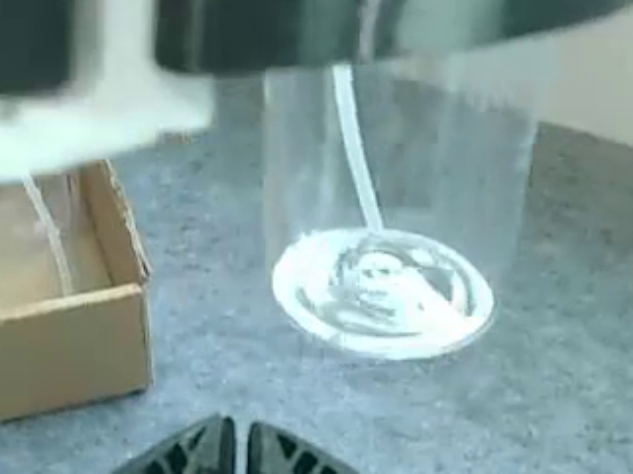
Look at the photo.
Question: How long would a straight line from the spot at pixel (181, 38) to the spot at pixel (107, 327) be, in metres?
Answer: 0.201 m

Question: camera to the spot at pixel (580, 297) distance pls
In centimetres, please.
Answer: 34.2 cm

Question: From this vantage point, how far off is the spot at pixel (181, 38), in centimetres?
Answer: 7.8 cm

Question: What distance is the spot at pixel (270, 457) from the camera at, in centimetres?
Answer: 11.6 cm

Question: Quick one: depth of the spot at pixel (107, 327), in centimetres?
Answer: 26.7 cm

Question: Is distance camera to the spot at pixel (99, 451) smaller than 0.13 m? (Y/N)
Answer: N

